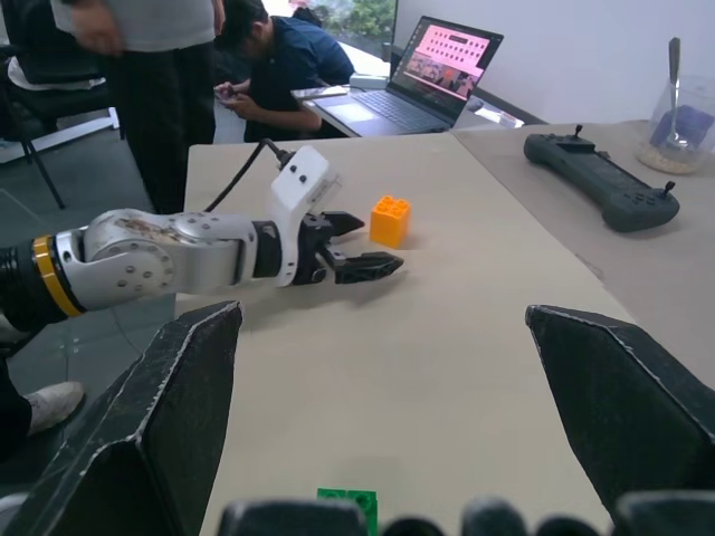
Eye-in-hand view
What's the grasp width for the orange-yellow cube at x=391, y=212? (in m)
About 0.038 m.
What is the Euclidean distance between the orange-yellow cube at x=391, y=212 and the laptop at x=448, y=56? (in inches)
Estimated: 34.5 in.
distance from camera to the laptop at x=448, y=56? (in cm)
113.2 cm or so.
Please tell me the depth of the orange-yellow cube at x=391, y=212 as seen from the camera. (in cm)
Roughly 43.7 cm from the viewpoint.
